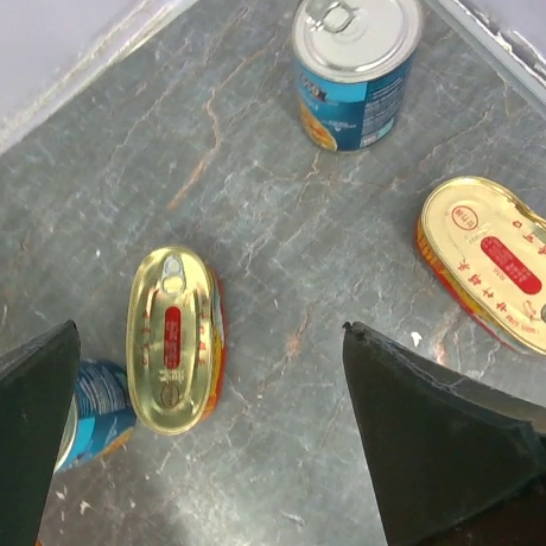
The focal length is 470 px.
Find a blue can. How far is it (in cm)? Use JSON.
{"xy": [102, 416], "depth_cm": 33.6}
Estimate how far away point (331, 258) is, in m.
0.387
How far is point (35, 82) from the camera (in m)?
0.453
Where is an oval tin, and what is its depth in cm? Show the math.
Pixel: (176, 332)
Edges: (175, 247), (175, 433)
Apparent span = 433 - 247 = 186 px
Physical span ≈ 14.5 cm
Depth = focal length * physical span / apparent span = 470 * 14.5 / 186 = 36.6 cm
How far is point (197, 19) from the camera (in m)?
0.456
